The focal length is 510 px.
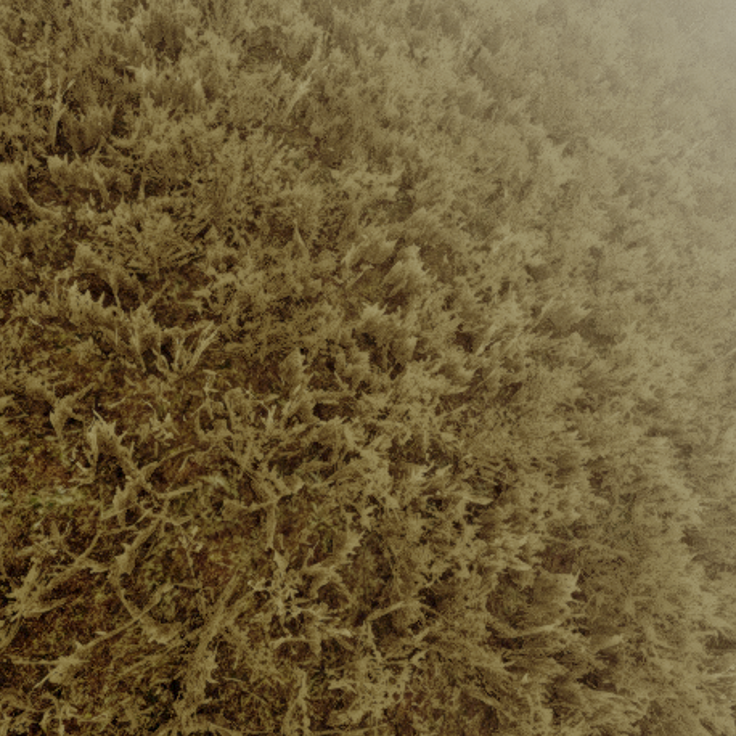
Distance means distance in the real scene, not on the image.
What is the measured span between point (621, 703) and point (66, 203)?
445cm

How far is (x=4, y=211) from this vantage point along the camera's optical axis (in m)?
3.03

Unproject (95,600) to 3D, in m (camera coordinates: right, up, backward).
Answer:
(-1.28, -1.09, -2.67)

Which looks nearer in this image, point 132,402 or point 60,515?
point 60,515

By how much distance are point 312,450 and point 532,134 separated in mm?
4006

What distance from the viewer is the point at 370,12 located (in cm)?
437

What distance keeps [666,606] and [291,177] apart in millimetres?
3677

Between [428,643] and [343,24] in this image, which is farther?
[343,24]

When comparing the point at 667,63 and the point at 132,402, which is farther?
the point at 667,63

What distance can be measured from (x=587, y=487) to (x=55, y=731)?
129 inches

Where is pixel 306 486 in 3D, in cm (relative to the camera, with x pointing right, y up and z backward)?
(-36, -69, -322)

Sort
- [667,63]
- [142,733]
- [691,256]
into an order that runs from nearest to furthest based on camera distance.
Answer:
[142,733] < [691,256] < [667,63]

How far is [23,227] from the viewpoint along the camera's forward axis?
307 centimetres

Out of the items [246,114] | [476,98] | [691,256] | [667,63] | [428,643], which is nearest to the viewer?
[428,643]

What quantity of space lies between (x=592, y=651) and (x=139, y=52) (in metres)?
5.04

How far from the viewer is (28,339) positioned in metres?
2.90

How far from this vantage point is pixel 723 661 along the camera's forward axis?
363cm

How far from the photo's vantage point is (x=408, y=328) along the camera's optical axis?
354 cm

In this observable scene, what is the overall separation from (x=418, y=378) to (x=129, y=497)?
170 centimetres

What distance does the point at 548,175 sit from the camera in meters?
4.84

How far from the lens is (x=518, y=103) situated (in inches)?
197

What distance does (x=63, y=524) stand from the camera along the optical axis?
2714mm

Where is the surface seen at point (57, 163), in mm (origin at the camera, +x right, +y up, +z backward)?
(-1837, 1229, -3075)
